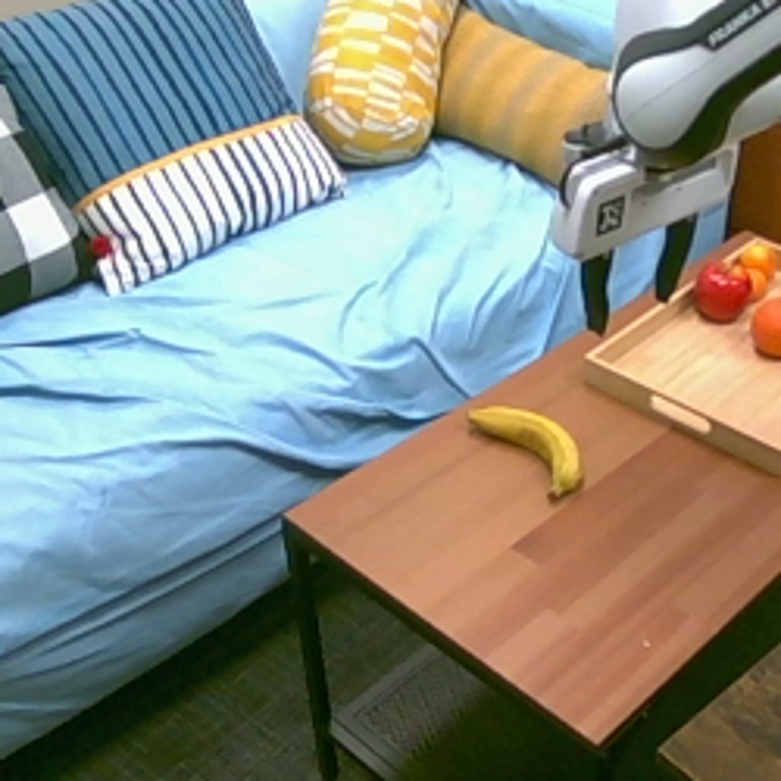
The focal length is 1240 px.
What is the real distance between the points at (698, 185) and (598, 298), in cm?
13.5
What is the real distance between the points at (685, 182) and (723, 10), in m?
0.280
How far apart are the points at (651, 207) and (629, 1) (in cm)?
18.6
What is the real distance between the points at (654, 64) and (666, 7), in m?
0.108
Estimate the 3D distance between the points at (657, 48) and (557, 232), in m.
0.219
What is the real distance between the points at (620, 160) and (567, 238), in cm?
7.9
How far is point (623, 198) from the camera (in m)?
1.051
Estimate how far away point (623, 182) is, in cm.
103.7
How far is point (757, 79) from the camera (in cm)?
83.3
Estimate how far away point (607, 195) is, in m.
1.035
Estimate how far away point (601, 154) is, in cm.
102.2
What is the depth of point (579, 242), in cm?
103.5
